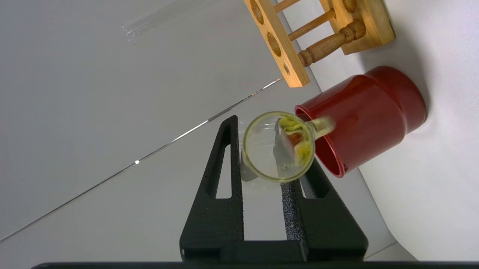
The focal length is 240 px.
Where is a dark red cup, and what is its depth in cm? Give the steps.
Position in the image: (373, 104)
Edge pixels: (345, 80), (383, 152)
Size in pixels = sqrt((383 - 345)**2 + (152 - 80)**2) = 81 px
Actual size ~ 7.5 cm
Distance = focal length * actual size / size in pixels = 240 * 7.5 / 81 = 22.2 cm
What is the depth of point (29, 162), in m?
0.412
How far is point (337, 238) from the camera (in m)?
0.068
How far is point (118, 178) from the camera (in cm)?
42.8
